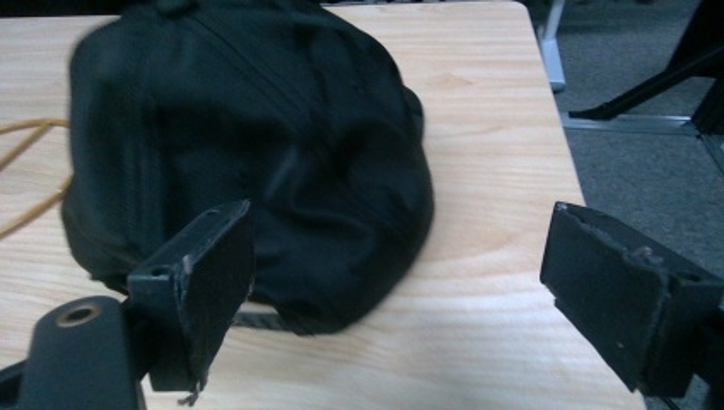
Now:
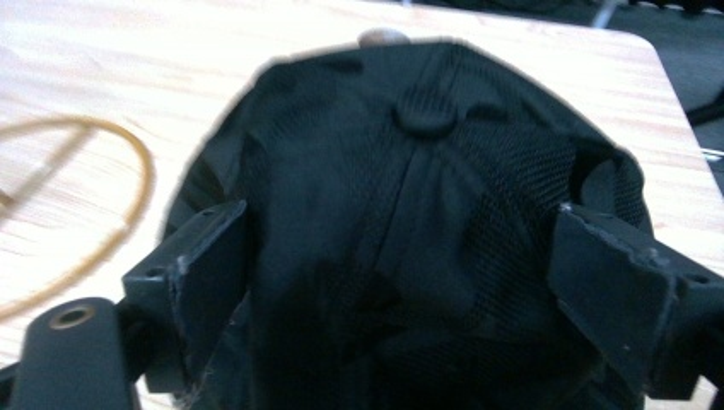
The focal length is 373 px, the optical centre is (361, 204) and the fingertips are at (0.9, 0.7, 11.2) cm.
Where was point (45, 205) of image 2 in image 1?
[8, 180]
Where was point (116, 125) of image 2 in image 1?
[66, 121]
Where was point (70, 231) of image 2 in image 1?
[25, 194]
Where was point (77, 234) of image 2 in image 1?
[30, 196]
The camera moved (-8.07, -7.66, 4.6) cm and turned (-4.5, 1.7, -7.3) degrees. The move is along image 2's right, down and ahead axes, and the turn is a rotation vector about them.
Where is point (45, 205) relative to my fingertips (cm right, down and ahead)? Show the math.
Same point in image 1: (8, 180)
Lens distortion: small
With the camera's turn undone = (8, 180) rotated by (4.5, -1.7, 7.3) degrees = (-10, 102)
Disparity in y = 102 - 205 = -103 px
Pixels from centre = 102 - 204 = -102 px
Depth = (focal length × move down - pixels from centre × move ahead) / disparity = (373 × (-7.66) - (-102) × 4.6) / (-103) = (-2857.18 - (-469.2)) / (-103) = -2387.98 / (-103) = 23.2 cm
Right of the camera ≈ -19.9 cm
Down from the camera ≈ 0.1 cm
Offset = (right, down, depth) - fingertips = (-19.9, 0.1, 23.2) - (0.9, 0.7, 11.2) = (-20.8, -0.6, 12.0) cm
Is that point where the fingertips would close? no
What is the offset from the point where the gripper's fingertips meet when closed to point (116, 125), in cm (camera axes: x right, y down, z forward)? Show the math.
Same point in image 1: (66, 121)
Lens distortion: small
With the camera's turn undone = (66, 121) rotated by (4.5, -1.7, 7.3) degrees = (55, 47)
Disparity in y = 47 - 125 = -78 px
Pixels from centre = 47 - 204 = -157 px
Depth = (focal length × move down - pixels from centre × move ahead) / disparity = (373 × (-7.66) - (-157) × 4.6) / (-78) = (-2857.18 - (-722.2)) / (-78) = -2134.98 / (-78) = 27.4 cm
Right of the camera ≈ -18.2 cm
Down from the camera ≈ -5.9 cm
Offset = (right, down, depth) - fingertips = (-18.2, -5.9, 27.4) - (0.9, 0.7, 11.2) = (-19.1, -6.6, 16.2) cm
Is that point where the fingertips would close? no
